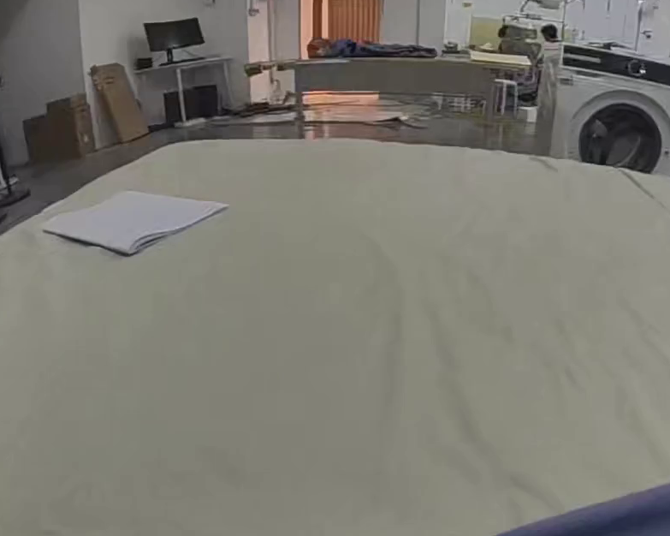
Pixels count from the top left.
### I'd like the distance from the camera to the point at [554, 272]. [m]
0.418 m.

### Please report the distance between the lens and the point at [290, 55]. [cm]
658.2 cm.

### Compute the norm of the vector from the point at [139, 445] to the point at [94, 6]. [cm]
566.5 cm.

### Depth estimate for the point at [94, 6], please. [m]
4.413 m.

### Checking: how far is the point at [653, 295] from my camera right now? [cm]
37.6 cm.

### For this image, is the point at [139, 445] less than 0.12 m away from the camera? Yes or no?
No.

